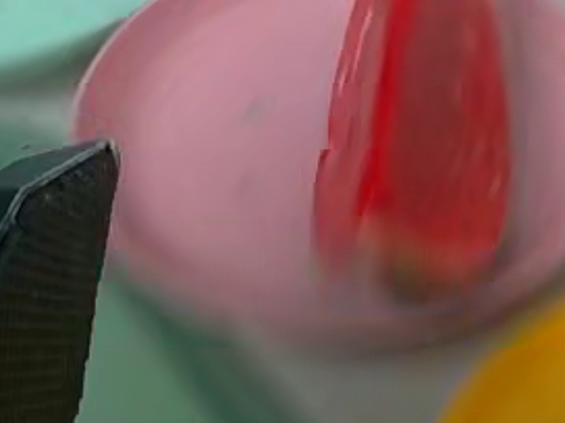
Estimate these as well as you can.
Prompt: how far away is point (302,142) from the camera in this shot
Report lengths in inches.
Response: roughly 11.8 in

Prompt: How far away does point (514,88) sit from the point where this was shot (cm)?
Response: roughly 29.5 cm

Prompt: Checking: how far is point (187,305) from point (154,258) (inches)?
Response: roughly 0.8 in

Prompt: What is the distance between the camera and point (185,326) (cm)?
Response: roughly 25.7 cm

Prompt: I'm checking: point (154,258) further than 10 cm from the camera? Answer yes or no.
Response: yes

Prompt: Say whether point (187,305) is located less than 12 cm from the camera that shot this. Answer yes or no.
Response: no

